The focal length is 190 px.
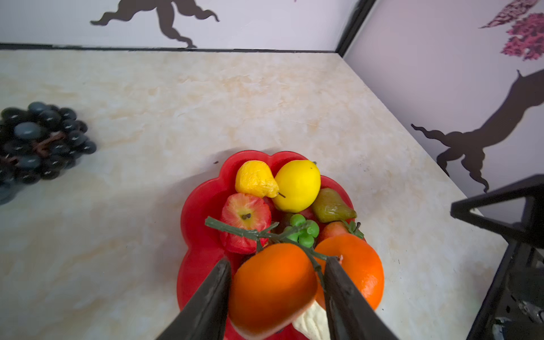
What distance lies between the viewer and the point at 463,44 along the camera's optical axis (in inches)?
19.09

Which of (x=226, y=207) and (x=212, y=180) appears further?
(x=212, y=180)

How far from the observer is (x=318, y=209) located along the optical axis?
278 mm

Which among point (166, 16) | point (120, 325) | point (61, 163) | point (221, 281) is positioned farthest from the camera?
point (166, 16)

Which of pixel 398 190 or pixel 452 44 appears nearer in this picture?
pixel 398 190

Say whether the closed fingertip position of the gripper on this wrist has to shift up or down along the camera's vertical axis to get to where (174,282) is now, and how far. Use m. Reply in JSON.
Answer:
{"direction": "down", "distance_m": 0.082}

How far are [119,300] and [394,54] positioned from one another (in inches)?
33.18

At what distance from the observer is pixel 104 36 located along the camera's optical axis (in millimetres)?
384

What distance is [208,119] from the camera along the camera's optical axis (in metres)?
0.363

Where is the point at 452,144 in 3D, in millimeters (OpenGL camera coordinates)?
(520, 50, -554)

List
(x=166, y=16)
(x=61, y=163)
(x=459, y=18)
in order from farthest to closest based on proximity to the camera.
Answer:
(x=459, y=18)
(x=166, y=16)
(x=61, y=163)

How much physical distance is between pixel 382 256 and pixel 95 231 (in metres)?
0.424

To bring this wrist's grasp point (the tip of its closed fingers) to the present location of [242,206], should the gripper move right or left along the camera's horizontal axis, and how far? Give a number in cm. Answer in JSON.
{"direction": "left", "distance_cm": 3.9}

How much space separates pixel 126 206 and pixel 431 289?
50.0 centimetres

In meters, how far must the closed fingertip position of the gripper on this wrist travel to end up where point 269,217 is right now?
0.141

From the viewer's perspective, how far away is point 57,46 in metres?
0.358

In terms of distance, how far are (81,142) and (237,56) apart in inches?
14.95

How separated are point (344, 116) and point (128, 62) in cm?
50.1

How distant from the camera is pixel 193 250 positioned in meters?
0.206

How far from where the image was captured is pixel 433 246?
38.1 centimetres

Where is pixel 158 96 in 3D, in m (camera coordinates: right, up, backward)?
(-0.215, 0.115, -0.352)

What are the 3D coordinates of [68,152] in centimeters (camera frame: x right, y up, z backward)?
(-26.2, 1.3, -24.2)

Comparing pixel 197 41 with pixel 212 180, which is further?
pixel 197 41

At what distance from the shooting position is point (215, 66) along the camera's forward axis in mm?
449

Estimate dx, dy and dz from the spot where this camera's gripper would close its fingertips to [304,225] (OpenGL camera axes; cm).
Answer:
(3.8, -2.4, -14.6)

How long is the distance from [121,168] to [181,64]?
10.09 inches

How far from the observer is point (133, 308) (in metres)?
0.203
